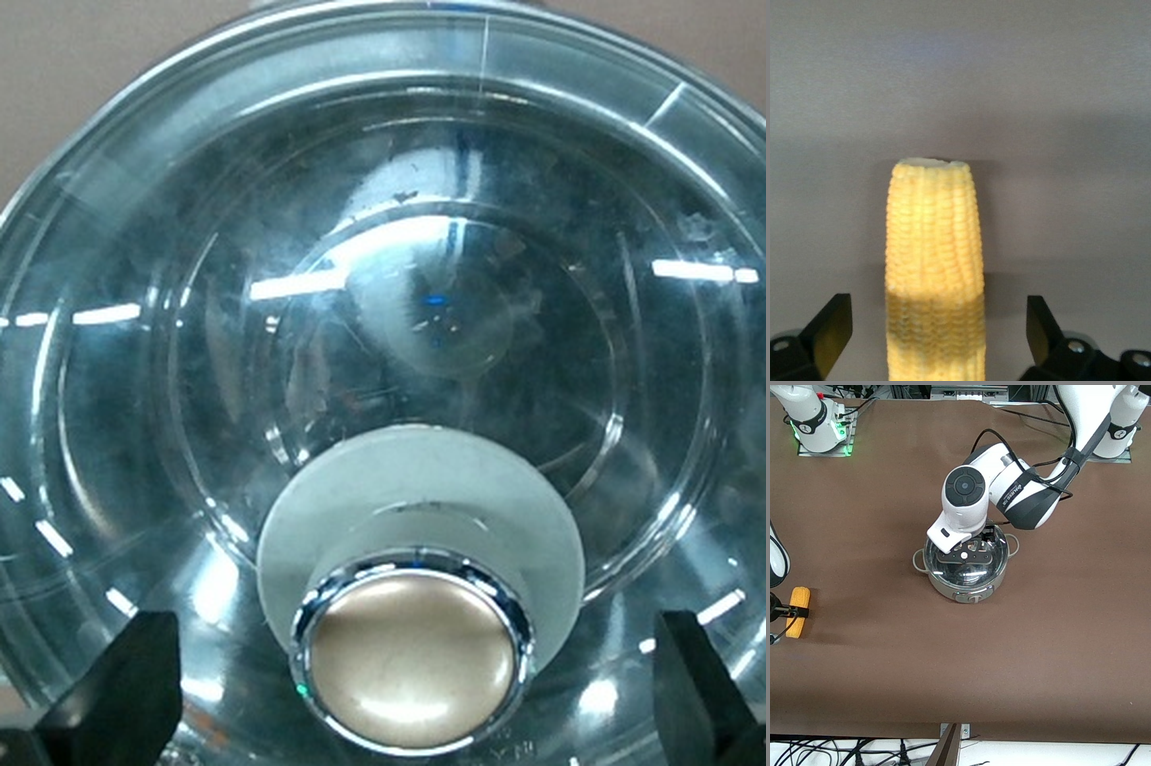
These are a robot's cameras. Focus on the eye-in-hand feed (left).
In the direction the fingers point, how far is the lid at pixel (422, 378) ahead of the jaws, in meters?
0.030 m
